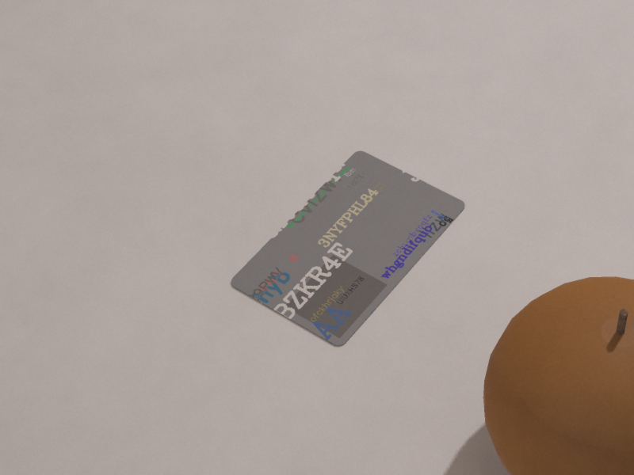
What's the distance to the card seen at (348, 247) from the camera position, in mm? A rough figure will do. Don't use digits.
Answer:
Five hundred fifty-seven millimetres
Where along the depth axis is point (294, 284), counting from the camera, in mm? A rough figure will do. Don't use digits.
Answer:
Five hundred forty-seven millimetres
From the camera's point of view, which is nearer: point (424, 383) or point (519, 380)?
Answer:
Point (519, 380)
